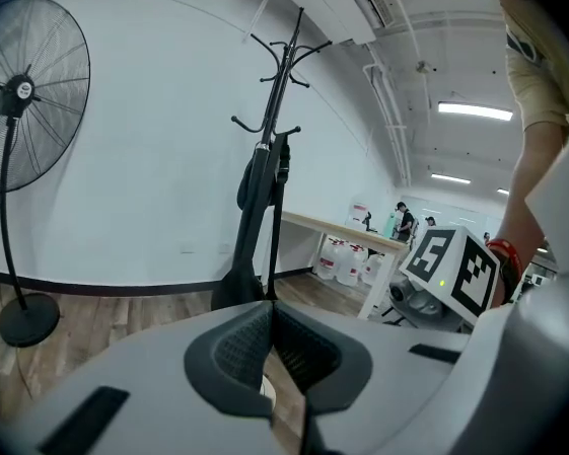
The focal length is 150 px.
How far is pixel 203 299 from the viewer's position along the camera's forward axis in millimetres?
1004

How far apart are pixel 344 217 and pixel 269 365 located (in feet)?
7.563

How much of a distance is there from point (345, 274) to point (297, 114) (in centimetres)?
202.5

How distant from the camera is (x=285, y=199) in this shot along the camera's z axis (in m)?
1.486

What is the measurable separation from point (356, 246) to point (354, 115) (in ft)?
6.888

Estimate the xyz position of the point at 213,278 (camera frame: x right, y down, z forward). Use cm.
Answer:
(-57.4, 41.8, 114.4)

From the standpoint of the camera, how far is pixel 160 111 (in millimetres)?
606

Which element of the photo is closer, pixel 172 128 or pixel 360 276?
pixel 172 128

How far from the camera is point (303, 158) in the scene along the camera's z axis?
4.992 ft

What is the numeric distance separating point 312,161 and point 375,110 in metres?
2.645

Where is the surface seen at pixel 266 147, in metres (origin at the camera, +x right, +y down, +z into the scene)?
(-0.065, -0.302, 0.536)

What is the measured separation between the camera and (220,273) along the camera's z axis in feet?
3.862

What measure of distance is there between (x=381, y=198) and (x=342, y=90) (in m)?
3.066

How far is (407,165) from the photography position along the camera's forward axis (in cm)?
361.7

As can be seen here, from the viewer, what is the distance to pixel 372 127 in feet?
8.707

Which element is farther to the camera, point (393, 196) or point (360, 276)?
point (393, 196)

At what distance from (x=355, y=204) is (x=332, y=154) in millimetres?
1061

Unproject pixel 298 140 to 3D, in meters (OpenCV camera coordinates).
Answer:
(0.151, -0.867, 1.411)

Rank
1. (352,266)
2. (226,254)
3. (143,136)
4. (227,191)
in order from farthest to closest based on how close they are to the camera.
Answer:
(352,266)
(226,254)
(227,191)
(143,136)

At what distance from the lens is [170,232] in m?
0.848

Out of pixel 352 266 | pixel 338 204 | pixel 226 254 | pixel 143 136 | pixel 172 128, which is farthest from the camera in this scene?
pixel 338 204

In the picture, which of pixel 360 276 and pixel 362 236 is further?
pixel 360 276

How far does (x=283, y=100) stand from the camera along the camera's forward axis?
1.170m
